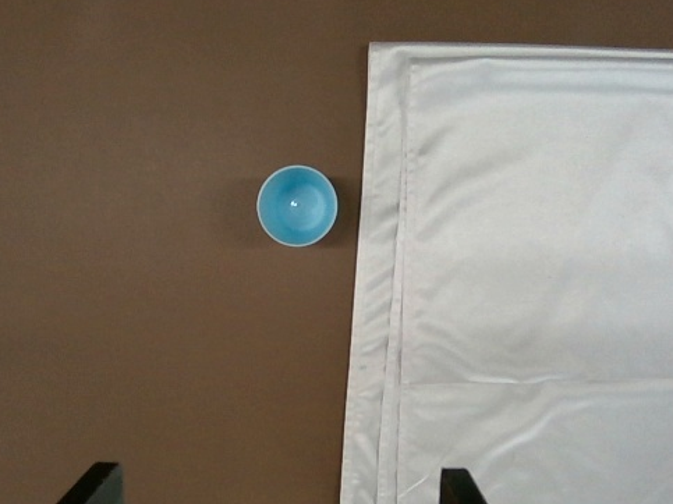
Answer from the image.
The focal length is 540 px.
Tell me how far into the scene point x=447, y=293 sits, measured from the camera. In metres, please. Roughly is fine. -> ~0.61 metres
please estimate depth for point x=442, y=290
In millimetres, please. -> ~605 millimetres
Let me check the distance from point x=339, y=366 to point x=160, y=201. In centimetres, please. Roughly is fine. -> ~27 centimetres
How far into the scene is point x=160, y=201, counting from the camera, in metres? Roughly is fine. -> ~0.60 metres
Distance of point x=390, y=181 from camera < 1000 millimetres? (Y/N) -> Y
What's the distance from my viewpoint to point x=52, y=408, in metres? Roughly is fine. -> ~0.61 metres
